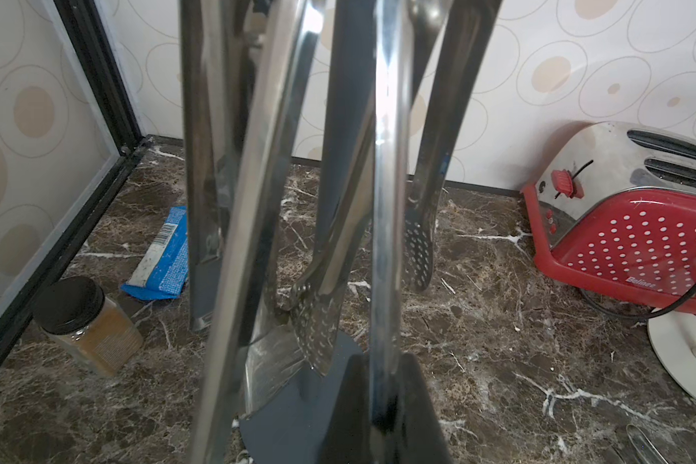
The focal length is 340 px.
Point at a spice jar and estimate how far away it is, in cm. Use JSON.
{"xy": [74, 311], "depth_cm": 27.3}
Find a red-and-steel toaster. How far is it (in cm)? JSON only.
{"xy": [628, 229], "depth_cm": 43.1}
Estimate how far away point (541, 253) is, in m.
0.52
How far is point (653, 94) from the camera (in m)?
0.55
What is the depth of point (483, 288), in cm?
49.0
